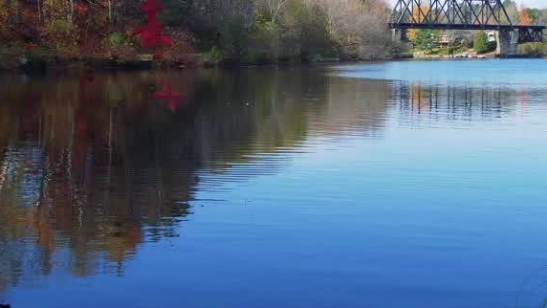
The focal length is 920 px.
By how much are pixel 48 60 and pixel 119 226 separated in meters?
32.8

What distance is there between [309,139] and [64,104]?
30.0 feet

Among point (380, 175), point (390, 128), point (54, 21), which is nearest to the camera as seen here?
point (380, 175)

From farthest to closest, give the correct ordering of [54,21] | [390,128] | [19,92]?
[54,21] > [19,92] > [390,128]

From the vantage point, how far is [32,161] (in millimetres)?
13626

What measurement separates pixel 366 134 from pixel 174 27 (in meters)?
32.2

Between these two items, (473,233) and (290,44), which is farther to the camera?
(290,44)

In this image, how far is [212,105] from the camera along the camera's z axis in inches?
971

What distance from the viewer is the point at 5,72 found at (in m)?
39.1

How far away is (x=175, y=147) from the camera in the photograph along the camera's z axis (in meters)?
15.6

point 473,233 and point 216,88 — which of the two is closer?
point 473,233

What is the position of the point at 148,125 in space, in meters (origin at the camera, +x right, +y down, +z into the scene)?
(-2.54, -0.59, 19.15)

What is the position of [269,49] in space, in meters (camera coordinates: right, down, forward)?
(-0.28, -6.99, 61.29)

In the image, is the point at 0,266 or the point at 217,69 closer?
the point at 0,266

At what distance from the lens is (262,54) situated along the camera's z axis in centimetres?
6004

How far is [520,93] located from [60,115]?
18.6 metres

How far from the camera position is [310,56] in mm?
70118

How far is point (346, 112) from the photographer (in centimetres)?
2338

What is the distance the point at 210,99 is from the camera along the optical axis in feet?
87.9

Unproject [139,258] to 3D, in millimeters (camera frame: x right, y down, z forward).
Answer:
(-1152, 895, 8167)

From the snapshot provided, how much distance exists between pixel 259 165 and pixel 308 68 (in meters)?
45.8

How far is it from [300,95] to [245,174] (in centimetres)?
1713

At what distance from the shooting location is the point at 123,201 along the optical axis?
1072 centimetres
